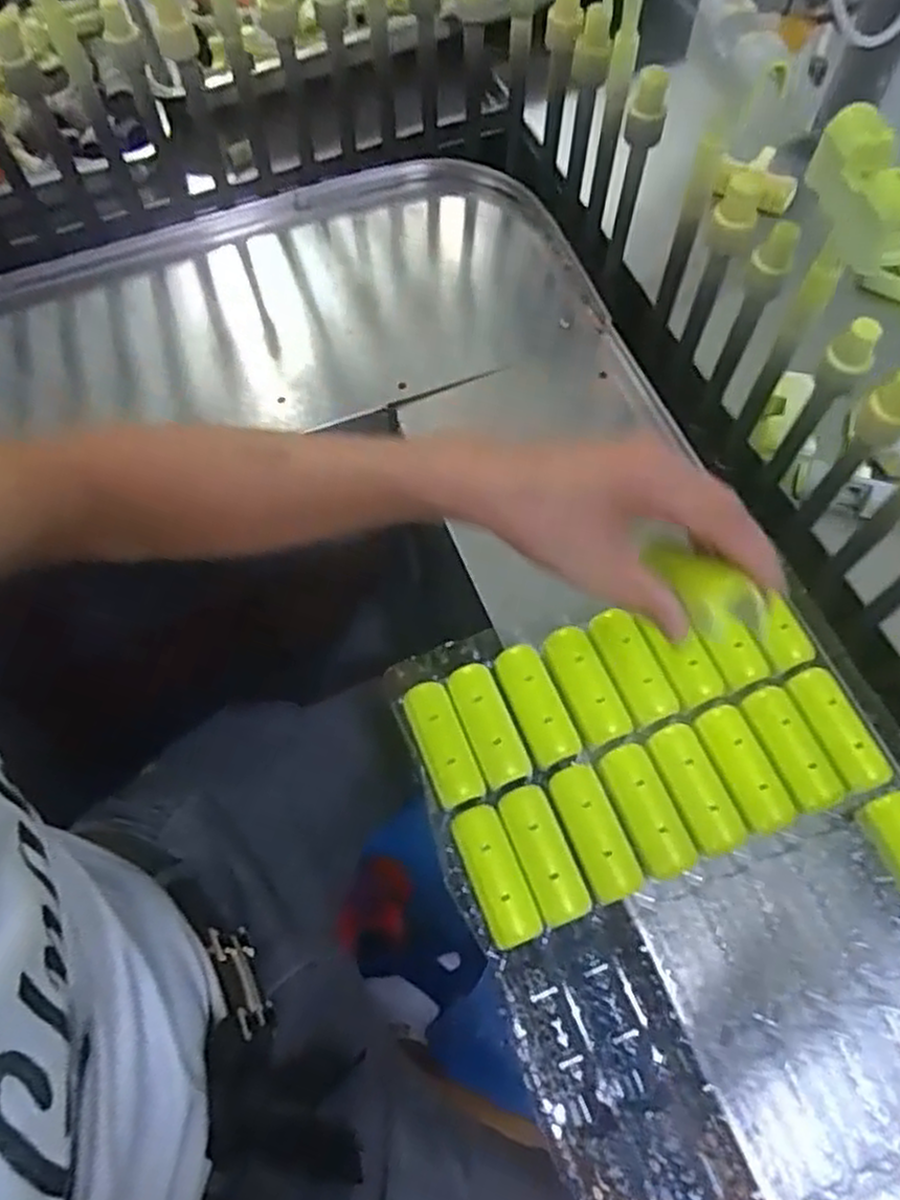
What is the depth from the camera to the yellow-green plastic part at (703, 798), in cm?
46.8
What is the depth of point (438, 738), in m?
0.475
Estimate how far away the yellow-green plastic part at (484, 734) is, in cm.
48.4
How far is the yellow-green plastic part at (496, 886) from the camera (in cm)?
44.6
